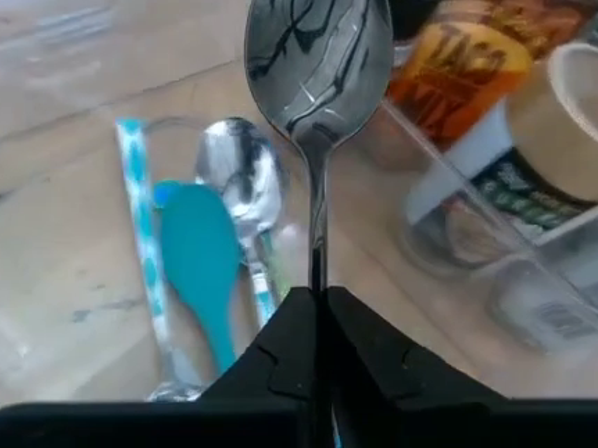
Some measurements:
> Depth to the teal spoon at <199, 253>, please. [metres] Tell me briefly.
Roughly 0.202 m.
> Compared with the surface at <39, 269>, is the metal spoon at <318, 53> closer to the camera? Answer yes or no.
Yes.
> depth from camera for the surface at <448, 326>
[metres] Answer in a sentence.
It's roughly 0.243 m from the lens.
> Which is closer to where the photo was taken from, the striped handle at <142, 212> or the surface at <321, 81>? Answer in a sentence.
It looks like the surface at <321, 81> is nearer.
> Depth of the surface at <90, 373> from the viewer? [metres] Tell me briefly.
Approximately 0.172 m.
